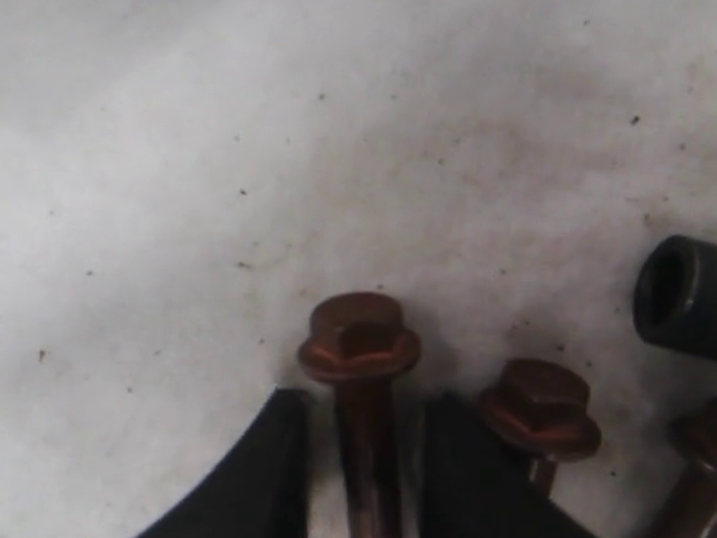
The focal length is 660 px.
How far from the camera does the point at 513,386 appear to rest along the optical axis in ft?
0.343

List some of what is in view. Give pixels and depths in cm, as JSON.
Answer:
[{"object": "bolt", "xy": [360, 346], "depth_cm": 10.2}, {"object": "counter", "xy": [125, 223], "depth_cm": 11.5}, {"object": "sleeve", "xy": [713, 300], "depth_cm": 9.6}]

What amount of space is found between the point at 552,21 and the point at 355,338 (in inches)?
2.30

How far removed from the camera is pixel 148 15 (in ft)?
0.348

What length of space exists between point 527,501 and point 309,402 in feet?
0.162

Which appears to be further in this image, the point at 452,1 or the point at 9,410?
the point at 9,410

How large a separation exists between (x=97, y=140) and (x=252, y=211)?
29mm

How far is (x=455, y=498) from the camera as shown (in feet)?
0.294

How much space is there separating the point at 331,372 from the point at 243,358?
0.079 feet

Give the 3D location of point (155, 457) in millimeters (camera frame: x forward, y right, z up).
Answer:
(125, -38, -35)

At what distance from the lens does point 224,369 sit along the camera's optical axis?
120 millimetres

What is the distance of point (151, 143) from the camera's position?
4.37 inches

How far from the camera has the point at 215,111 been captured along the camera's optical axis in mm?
109

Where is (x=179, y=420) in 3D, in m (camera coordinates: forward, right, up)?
(0.123, -0.033, -0.028)

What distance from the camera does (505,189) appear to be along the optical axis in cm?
10.9

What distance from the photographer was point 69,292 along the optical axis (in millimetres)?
118
